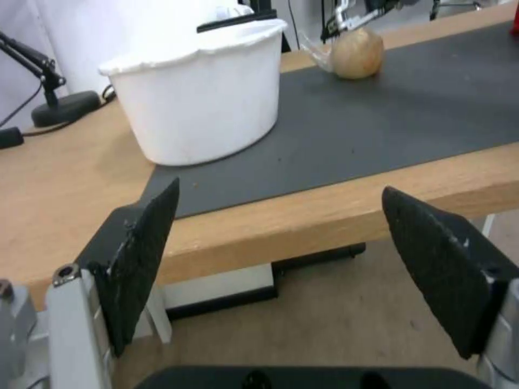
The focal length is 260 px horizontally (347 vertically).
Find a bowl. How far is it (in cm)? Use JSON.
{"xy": [200, 97], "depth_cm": 26.5}
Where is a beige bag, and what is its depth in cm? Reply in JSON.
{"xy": [356, 52], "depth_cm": 42.9}
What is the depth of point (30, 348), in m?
0.071
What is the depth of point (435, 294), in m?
0.091
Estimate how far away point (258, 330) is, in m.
1.051
